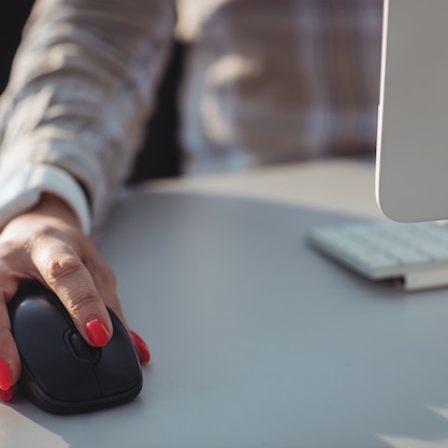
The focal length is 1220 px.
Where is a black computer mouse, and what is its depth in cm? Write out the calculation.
Position in the image: (69, 357)
Edge pixels: (9, 307), (125, 402)
Apparent span = √((125 − 9)² + (402 − 307)²) = 150 px
Physical span ≈ 8.2 cm
Depth = focal length × physical span / apparent span = 1220 × 8.2 / 150 = 66.7 cm
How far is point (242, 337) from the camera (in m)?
0.758
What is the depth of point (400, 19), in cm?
64.9
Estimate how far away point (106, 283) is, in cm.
77.0
